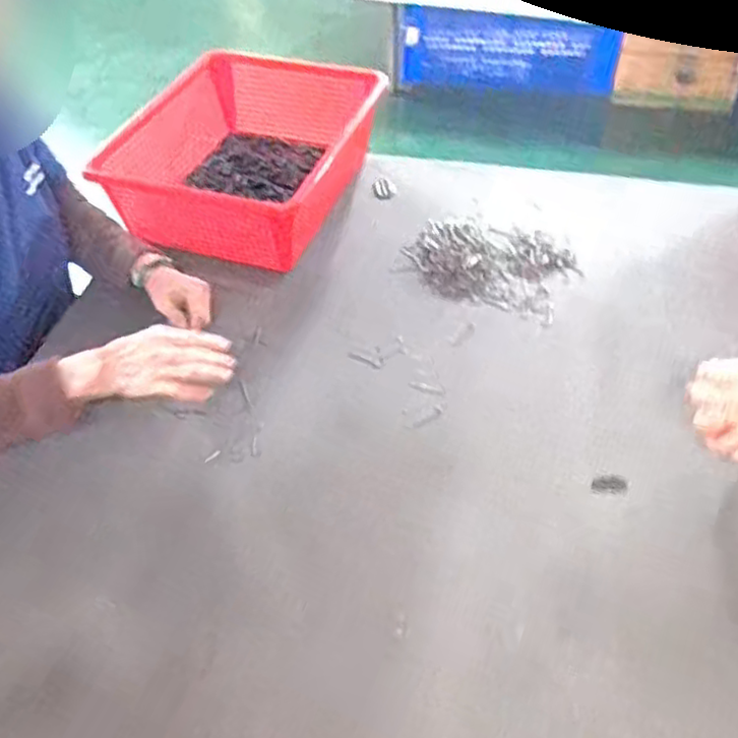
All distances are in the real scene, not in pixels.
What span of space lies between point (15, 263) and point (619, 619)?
2.604ft

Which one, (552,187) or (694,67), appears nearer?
(552,187)

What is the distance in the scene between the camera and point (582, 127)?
2541mm

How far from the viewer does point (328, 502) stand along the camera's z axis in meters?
0.71

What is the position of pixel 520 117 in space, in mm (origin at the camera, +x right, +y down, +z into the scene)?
(545, -902, 2551)

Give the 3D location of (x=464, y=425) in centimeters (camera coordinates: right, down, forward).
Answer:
(10.4, 6.2, 77.8)

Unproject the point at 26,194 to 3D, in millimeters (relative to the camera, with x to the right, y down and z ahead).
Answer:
(-420, -214, 873)

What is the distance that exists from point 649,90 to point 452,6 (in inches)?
28.43

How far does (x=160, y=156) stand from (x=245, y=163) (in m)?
0.13

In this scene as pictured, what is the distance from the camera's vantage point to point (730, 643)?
0.61 metres

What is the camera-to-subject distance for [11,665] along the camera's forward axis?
2.069 feet

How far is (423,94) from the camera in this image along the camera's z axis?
2525 millimetres

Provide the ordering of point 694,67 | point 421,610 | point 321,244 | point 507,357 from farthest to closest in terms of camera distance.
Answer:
point 694,67 > point 321,244 > point 507,357 > point 421,610

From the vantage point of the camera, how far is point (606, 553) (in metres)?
0.68

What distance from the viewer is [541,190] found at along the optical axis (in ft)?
3.63

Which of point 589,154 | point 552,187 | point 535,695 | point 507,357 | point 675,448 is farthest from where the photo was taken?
point 589,154

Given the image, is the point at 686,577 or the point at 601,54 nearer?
the point at 686,577

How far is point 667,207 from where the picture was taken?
1.09 meters

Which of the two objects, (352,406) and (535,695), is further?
(352,406)

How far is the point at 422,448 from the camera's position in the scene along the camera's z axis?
761 mm

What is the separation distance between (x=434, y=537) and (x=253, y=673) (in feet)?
0.68

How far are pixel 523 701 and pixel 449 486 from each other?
8.55 inches

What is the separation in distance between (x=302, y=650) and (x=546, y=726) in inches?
8.11
